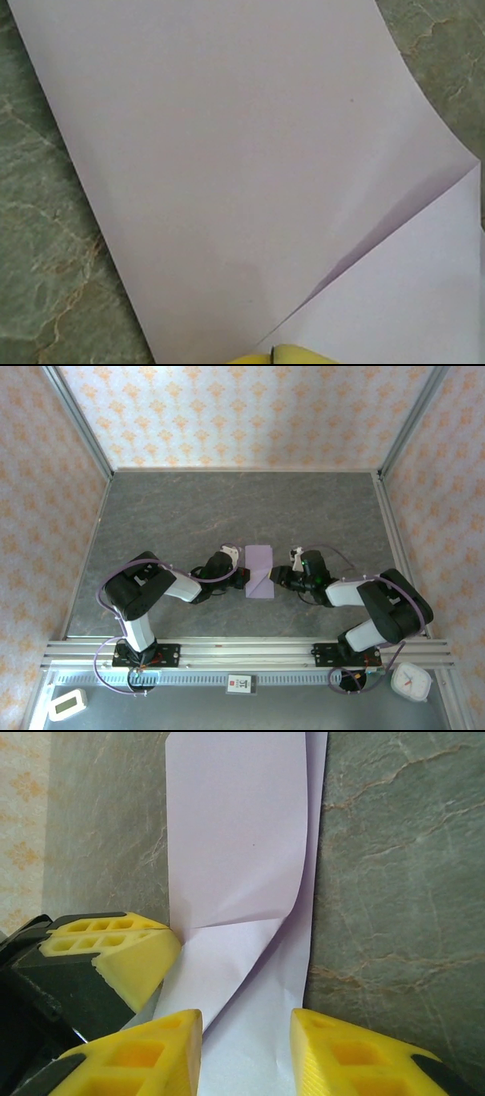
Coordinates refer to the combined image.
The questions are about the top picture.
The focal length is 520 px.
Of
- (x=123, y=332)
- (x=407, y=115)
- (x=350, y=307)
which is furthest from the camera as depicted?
(x=407, y=115)

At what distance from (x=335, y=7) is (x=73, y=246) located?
92 mm

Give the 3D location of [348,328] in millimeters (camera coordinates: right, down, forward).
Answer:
(22, 31, 109)

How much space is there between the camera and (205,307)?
96mm

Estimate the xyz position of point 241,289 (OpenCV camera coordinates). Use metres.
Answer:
(0.000, 0.021, 0.101)

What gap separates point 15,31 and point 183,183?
0.04 meters

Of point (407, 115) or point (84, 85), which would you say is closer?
point (84, 85)

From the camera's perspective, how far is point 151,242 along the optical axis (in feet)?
0.31

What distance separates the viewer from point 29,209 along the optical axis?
88mm

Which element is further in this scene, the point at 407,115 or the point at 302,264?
the point at 407,115

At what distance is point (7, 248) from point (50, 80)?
0.101 ft

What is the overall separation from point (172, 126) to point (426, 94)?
8.2 cm

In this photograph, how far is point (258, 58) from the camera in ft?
0.39

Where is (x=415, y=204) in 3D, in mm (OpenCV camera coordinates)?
(44, 6, 130)

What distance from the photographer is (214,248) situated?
3.96 inches

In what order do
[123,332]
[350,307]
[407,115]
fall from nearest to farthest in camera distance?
[123,332], [350,307], [407,115]

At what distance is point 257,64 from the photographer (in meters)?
0.12

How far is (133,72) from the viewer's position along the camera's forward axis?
0.338 feet

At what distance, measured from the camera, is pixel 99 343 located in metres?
0.09

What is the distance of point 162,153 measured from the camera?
10.1 centimetres

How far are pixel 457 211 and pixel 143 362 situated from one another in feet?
0.30

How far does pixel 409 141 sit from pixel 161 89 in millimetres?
69
